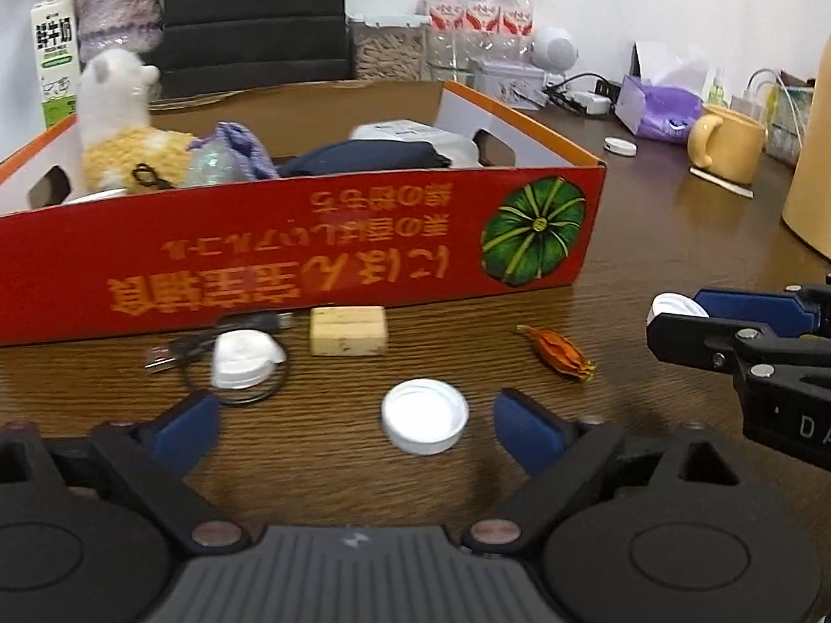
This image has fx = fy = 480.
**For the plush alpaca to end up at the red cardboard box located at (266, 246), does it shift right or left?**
Right.

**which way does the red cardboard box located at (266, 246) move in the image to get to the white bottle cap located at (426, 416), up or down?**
Down.

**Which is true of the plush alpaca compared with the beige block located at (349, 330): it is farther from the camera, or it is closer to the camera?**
Farther.

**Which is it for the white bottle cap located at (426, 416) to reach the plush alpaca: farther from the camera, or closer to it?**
Farther.

